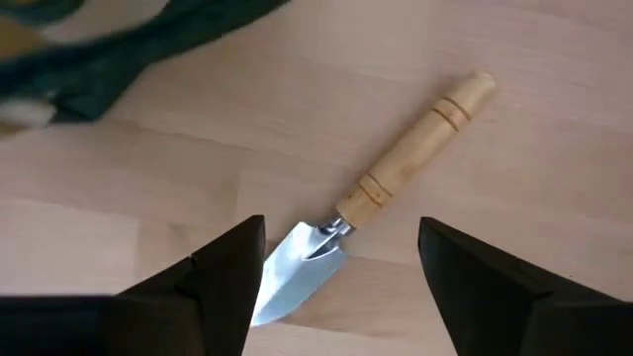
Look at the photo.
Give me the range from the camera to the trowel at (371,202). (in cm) roughly 16.1 cm
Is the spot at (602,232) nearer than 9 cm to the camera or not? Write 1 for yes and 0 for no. 0
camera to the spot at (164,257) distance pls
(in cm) roughly 17.1 cm
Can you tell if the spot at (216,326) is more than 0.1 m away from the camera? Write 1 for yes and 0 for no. 0
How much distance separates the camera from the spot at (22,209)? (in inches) roughly 6.4 in
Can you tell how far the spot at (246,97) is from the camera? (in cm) roughly 15.7 cm
